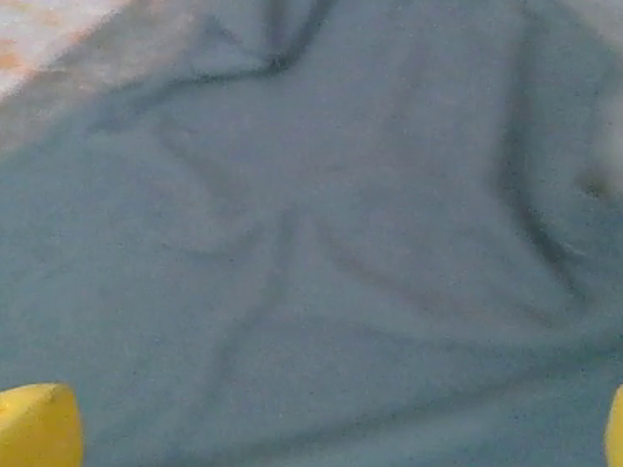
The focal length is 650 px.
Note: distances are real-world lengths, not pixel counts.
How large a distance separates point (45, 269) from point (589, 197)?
1.338 feet

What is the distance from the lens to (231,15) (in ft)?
1.494

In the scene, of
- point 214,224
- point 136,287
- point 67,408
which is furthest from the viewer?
point 136,287

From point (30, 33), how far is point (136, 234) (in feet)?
0.793

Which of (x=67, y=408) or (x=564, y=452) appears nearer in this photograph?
(x=67, y=408)

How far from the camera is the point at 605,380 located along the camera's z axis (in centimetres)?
28.8

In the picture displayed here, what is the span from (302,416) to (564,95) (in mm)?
224

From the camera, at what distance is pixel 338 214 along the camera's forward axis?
1.247 ft

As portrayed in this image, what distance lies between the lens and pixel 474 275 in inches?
12.97

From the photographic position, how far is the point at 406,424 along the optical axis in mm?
338

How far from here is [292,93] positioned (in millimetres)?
413

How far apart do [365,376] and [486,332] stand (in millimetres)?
72

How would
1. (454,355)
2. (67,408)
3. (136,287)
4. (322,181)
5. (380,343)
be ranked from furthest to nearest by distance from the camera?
(136,287) > (322,181) > (380,343) > (454,355) > (67,408)

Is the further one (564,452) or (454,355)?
(454,355)

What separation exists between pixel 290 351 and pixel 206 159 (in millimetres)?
147

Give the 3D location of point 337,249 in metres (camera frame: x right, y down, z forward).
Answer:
(0.015, 0.008, 0.377)

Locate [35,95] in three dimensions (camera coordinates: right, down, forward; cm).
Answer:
(-24.3, -12.3, 57.2)

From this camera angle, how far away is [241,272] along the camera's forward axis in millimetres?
413

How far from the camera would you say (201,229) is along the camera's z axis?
438 millimetres

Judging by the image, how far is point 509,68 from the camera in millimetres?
334

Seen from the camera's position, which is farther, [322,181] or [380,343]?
[322,181]

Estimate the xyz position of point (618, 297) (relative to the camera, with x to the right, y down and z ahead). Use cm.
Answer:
(13.9, 2.9, 29.0)

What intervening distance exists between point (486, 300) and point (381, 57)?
15.7 cm
